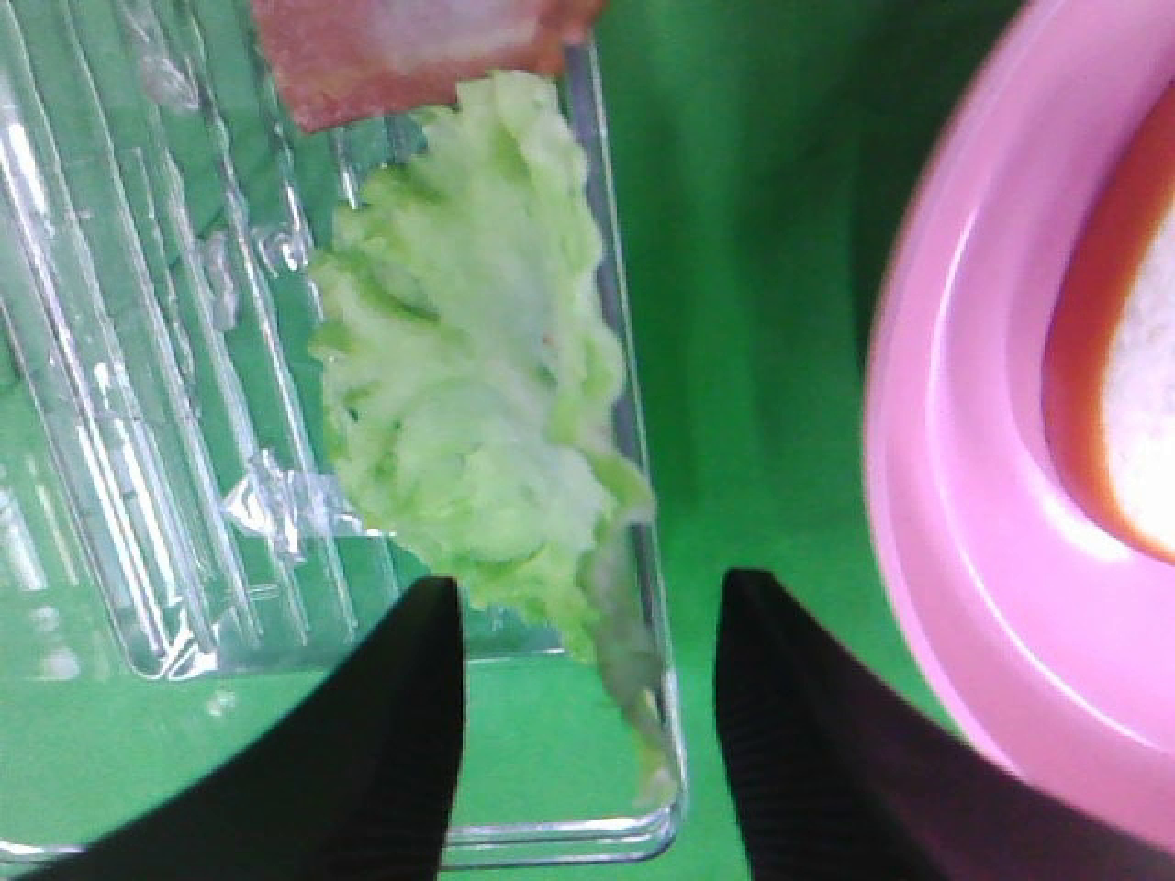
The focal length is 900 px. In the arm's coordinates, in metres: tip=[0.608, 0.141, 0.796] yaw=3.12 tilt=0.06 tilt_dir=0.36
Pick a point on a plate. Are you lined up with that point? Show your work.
Plate: at (1034, 619)
Going straight down, the gripper lands at: (597, 439)
Offset right in the picture ~ 0.084 m
Offset up in the picture ~ -0.026 m
Picture right, in the arm's axes = (cos(yaw), sin(yaw)) = (cos(3.12), sin(3.12)) = (-1.000, 0.022)
Picture up, in the arm's axes = (-sin(yaw), cos(yaw)) = (-0.022, -1.000)
Move = offset right * picture right + offset up * picture up = 0.084 * (-1.000, 0.022) + (-0.026) * (-0.022, -1.000) = (-0.083, 0.028) m
Goal = tip + move = (0.608, 0.141) + (-0.083, 0.028) = (0.525, 0.169) m
Length of the move = sqrt((-0.083)**2 + 0.028**2) = 0.088 m
Lined up (within 0.02 m)? 0.088 >= 0.02, so no
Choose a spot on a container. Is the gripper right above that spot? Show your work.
Container: at (186, 546)
Going straight down, the gripper lands at: (597, 439)
Offset right in the picture ~ -0.088 m
Offset up in the picture ~ -0.029 m
Picture right, in the arm's axes = (cos(yaw), sin(yaw)) = (cos(3.12), sin(3.12)) = (-1.000, 0.022)
Picture up, in the arm's axes = (-sin(yaw), cos(yaw)) = (-0.022, -1.000)
Move = offset right * picture right + offset up * picture up = -0.088 * (-1.000, 0.022) + (-0.029) * (-0.022, -1.000) = (0.089, 0.027) m
Goal = tip + move = (0.608, 0.141) + (0.089, 0.027) = (0.697, 0.168) m
Length of the move = sqrt(0.089**2 + 0.027**2) = 0.093 m
Lined up (within 0.02 m)? 0.093 >= 0.02, so no
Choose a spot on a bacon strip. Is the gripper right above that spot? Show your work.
Bacon strip: at (349, 59)
Going straight down, the gripper lands at: (597, 439)
Offset right in the picture ~ -0.045 m
Offset up in the picture ~ 0.070 m
Picture right, in the arm's axes = (cos(yaw), sin(yaw)) = (cos(3.12), sin(3.12)) = (-1.000, 0.022)
Picture up, in the arm's axes = (-sin(yaw), cos(yaw)) = (-0.022, -1.000)
Move = offset right * picture right + offset up * picture up = -0.045 * (-1.000, 0.022) + 0.070 * (-0.022, -1.000) = (0.043, -0.071) m
Goal = tip + move = (0.608, 0.141) + (0.043, -0.071) = (0.651, 0.070) m
Length of the move = sqrt(0.043**2 + (-0.071)**2) = 0.083 m
Lined up (within 0.02 m)? 0.083 >= 0.02, so no
